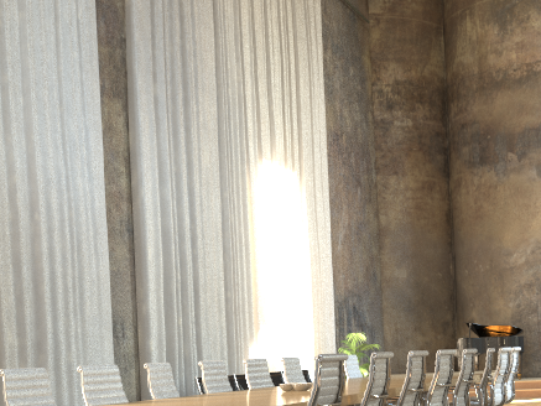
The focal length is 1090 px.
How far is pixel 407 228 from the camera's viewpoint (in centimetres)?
2601

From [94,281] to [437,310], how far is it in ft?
45.9

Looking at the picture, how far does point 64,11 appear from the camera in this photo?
45.1 ft

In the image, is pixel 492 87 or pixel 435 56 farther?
pixel 435 56

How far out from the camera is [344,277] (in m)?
23.2

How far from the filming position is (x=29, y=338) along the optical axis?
1214cm

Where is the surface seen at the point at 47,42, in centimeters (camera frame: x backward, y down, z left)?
(-1334, -178, 252)

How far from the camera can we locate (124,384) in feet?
46.8

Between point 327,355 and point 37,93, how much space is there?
8111mm

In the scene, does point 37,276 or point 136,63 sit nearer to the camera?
point 37,276

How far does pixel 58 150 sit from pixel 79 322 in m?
2.01

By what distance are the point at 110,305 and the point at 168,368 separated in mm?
5839

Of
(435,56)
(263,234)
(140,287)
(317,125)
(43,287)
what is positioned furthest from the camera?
(435,56)

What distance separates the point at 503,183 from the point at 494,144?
945 millimetres

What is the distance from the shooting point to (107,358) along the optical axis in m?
13.7

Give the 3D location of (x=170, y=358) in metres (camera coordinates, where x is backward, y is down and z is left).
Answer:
(-15.18, 2.15, 1.39)

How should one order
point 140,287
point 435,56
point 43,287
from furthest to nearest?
point 435,56
point 140,287
point 43,287

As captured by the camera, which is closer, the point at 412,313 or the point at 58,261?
the point at 58,261

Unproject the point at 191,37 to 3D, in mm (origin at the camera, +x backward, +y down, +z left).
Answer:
(-16984, -2387, 1135)

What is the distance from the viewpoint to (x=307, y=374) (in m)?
17.9

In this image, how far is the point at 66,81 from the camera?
13623 millimetres

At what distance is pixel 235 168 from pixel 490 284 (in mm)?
9139

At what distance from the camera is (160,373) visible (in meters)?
8.06
